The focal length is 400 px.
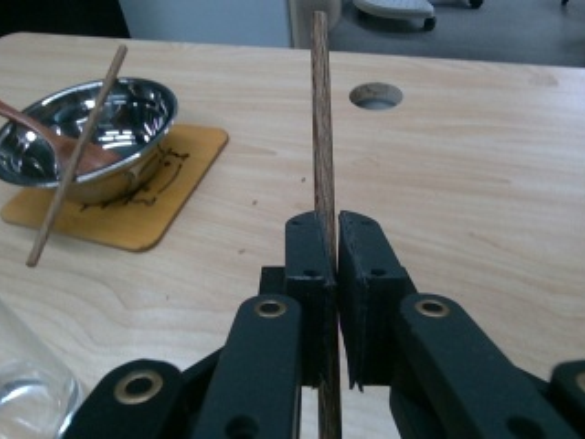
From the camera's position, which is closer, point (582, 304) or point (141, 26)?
point (582, 304)

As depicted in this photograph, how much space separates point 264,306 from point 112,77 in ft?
0.998

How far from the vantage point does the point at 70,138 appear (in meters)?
0.306

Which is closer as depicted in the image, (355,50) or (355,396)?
(355,396)

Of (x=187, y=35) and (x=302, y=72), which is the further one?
(x=187, y=35)

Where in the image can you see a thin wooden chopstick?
(322, 117)

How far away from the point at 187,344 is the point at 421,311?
0.175 meters

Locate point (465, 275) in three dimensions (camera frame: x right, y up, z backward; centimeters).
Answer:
(10.1, -3.3, -23.1)

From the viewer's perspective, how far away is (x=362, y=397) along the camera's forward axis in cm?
19.0

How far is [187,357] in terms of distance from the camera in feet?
0.696

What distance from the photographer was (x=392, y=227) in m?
0.261

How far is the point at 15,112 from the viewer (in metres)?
0.299

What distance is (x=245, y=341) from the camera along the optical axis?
0.207ft

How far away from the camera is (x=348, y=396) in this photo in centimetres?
19.1

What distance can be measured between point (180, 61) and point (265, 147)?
0.208 m

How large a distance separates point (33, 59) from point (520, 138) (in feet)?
1.849

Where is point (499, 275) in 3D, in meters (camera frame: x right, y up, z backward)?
(0.121, -0.032, -0.229)

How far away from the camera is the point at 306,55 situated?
44.3 centimetres
